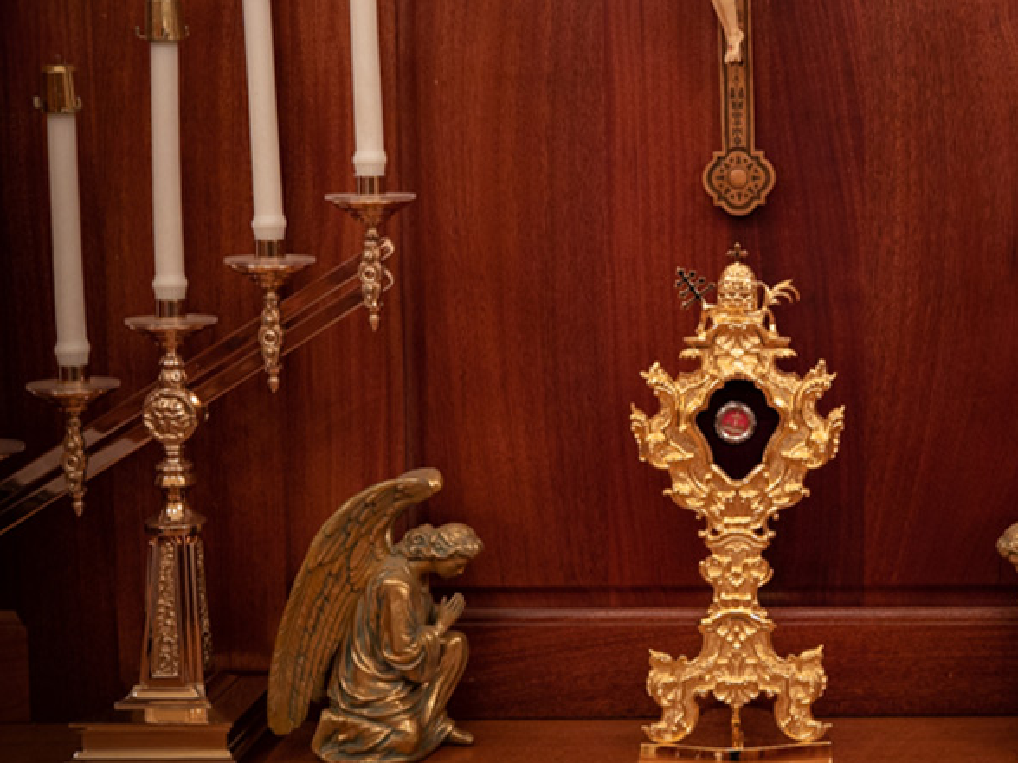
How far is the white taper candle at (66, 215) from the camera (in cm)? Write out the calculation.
Edge pixels: (57, 63), (68, 370)
Actual size ~ 29.2 cm
Size in the image = sqrt((68 - 57)**2 + (370 - 63)**2) = 307 px
Focal length ~ 1790 px
Distance from the camera = focal length * actual size / size in the image = 1790 * 29.2 / 307 = 170.3 cm
